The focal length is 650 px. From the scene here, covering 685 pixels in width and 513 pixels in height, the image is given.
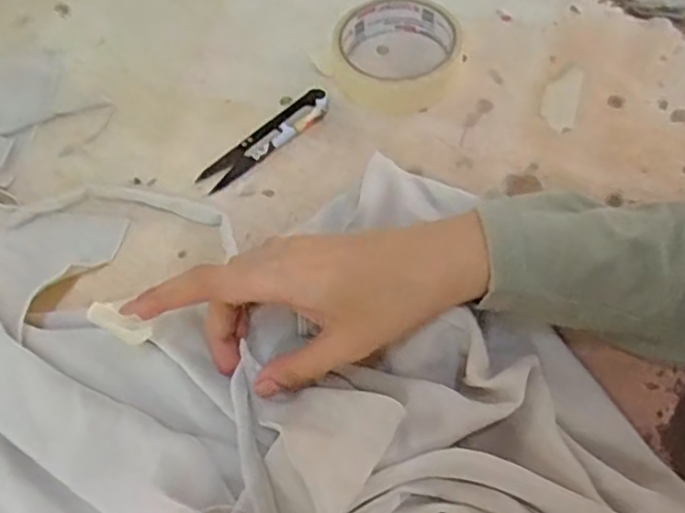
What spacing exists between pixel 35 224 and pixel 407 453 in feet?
0.905

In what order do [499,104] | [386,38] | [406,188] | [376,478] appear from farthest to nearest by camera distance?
1. [386,38]
2. [499,104]
3. [406,188]
4. [376,478]

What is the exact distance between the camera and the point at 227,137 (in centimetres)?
44.7

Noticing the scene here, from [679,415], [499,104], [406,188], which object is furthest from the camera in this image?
[499,104]

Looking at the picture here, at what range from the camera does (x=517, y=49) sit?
0.471 meters

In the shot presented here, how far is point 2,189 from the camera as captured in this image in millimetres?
415

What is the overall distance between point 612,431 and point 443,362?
9.0 cm

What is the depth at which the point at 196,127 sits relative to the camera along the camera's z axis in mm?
455

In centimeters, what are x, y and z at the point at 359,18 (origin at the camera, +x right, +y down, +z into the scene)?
(1.3, -17.0, 47.8)

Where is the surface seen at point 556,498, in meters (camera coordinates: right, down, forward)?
(0.094, 0.107, 0.276)

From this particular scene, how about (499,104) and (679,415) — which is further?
(499,104)

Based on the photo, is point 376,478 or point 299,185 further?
point 299,185

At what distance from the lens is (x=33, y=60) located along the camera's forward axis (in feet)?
1.638

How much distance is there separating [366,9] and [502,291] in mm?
265

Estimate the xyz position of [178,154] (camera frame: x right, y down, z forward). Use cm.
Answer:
(-10.9, -6.8, 44.4)

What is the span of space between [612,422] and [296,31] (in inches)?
14.04

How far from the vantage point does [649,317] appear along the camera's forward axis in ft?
1.042

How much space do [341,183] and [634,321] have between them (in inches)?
7.83

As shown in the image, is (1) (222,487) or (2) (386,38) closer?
(1) (222,487)

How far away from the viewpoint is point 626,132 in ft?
1.384

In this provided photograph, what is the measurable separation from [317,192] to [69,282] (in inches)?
6.25

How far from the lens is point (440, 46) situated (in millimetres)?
473

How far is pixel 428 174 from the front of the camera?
0.416 m
